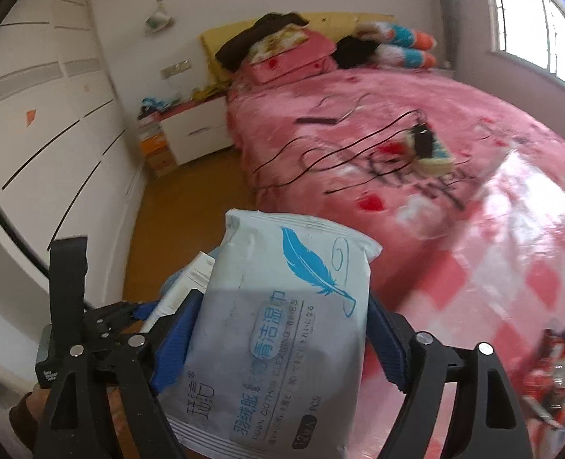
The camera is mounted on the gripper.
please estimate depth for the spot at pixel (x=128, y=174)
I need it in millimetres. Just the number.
1425

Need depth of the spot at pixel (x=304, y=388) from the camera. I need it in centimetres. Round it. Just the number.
8

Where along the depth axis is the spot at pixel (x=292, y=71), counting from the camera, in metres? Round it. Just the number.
1.25

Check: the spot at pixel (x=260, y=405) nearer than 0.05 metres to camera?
Nope

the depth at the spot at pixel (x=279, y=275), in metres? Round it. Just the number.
0.10

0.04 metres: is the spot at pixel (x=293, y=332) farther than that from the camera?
Yep

